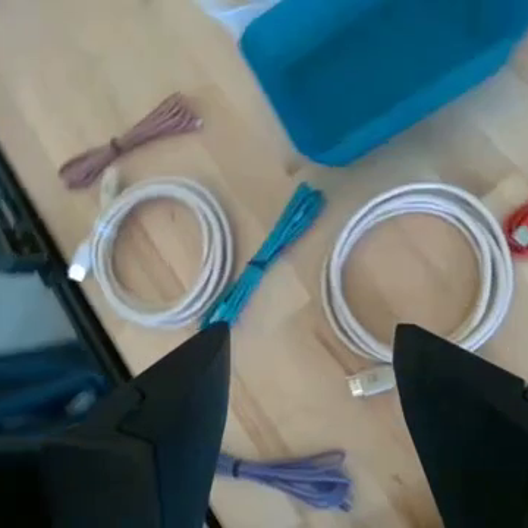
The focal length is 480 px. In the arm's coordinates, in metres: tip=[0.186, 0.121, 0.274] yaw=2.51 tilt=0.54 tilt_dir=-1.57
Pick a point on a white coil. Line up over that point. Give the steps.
White coil: at (417, 275)
Going straight down, the gripper lands at: (408, 310)
Offset right in the image ≈ 0.007 m
Offset up in the image ≈ 0.028 m
Image right, in the arm's axes = (cos(yaw), sin(yaw)) = (cos(2.51), sin(2.51)) = (-0.807, 0.590)
Image up, in the arm's axes = (-sin(yaw), cos(yaw)) = (-0.590, -0.807)
Move = offset right × image right + offset up × image up = 0.007 × (-0.807, 0.590) + 0.028 × (-0.590, -0.807) = (-0.022, -0.018) m
Target = tip + move = (0.186, 0.121) + (-0.022, -0.018) = (0.164, 0.103) m
Length of the move = √((-0.022)² + (-0.018)²) = 0.028 m
Lined up before the move (within 0.02 m)? 0.028 ≥ 0.02, so no
